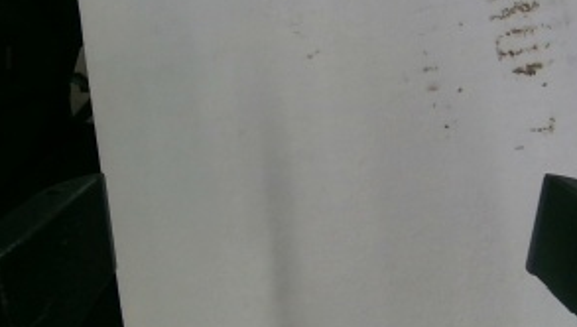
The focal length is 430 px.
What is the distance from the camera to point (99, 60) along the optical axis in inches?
8.92

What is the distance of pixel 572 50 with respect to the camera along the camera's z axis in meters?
0.23

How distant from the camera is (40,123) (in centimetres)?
34.6

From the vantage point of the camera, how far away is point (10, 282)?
62 mm

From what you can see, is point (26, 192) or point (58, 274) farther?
point (26, 192)

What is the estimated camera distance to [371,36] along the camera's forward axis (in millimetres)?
233

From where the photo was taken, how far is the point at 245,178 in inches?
8.88

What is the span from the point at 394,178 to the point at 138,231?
137 millimetres

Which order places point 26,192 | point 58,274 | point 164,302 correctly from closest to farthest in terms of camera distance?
1. point 58,274
2. point 164,302
3. point 26,192

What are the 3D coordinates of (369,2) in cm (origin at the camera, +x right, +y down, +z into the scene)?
(4.4, -8.7, 23.4)

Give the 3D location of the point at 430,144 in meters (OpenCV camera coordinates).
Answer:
(0.075, -0.010, 0.230)

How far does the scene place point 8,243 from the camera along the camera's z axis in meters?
0.06

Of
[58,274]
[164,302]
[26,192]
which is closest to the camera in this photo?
[58,274]

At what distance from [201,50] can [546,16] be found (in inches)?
7.45

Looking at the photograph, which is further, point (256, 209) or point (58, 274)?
point (256, 209)

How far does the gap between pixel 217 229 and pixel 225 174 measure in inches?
1.15

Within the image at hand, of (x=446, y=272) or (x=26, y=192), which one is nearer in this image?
(x=446, y=272)

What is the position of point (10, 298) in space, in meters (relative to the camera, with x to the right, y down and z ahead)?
(-0.041, 0.020, 0.062)

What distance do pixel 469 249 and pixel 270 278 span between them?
0.11 metres

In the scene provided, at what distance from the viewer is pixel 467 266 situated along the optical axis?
0.23 m

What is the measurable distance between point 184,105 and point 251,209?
6.6cm

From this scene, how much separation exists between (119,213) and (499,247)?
20.1 cm

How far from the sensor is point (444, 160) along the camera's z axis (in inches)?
9.04
